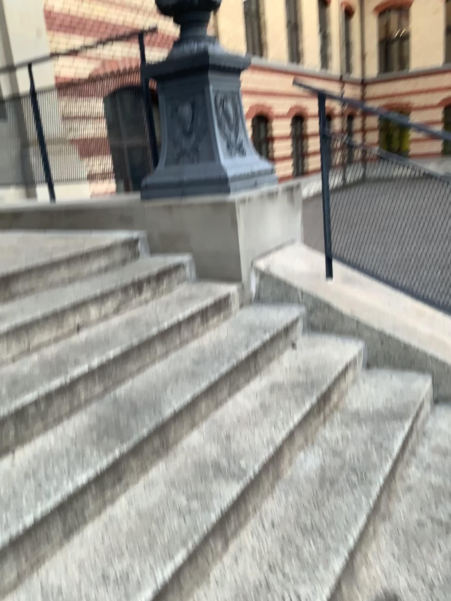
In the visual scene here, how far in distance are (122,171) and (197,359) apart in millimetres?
1860

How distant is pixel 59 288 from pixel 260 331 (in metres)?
0.96

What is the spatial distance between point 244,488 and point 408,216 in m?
1.63

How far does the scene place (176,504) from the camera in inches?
58.6

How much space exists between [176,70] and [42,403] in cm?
203

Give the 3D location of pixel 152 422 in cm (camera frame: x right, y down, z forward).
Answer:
(-24, 44, 170)

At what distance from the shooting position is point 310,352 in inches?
96.1

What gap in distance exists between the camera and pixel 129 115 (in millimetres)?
3342

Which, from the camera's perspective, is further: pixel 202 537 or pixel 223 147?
pixel 223 147

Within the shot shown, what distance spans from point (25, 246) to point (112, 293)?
1.78 feet

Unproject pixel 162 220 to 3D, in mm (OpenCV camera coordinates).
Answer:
(-359, -422, 2891)

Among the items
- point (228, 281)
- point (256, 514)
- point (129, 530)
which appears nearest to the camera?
point (129, 530)

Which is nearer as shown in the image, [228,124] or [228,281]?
[228,281]

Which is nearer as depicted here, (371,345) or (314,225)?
(371,345)

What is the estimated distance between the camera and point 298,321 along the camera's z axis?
2.54 metres

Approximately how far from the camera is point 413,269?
2.61 meters

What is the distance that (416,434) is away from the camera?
221 centimetres

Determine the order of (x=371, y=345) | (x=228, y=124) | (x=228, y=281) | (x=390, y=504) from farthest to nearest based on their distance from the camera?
(x=228, y=124) → (x=228, y=281) → (x=371, y=345) → (x=390, y=504)

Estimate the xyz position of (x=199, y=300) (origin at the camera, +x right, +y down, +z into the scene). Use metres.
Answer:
(-0.12, 0.03, 2.45)

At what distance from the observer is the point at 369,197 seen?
262 centimetres

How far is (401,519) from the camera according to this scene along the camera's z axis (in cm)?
175

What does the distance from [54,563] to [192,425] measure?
666 millimetres

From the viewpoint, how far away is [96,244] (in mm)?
2688
